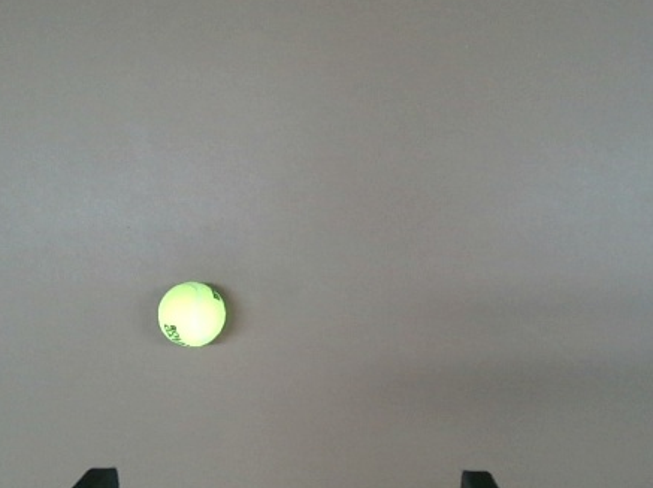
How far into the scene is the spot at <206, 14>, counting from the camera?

63.5 cm.

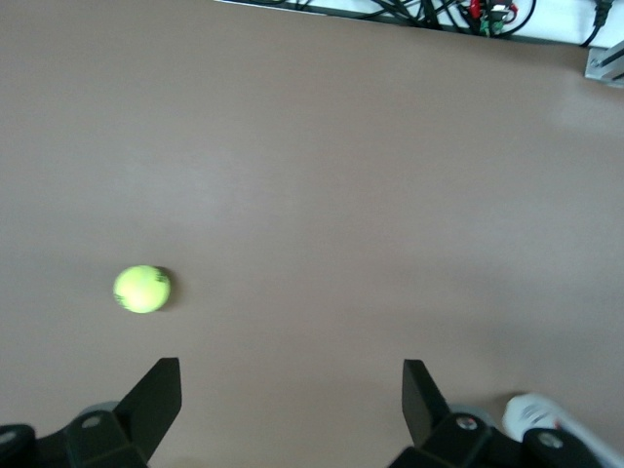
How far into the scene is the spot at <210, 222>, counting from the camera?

56.7 cm.

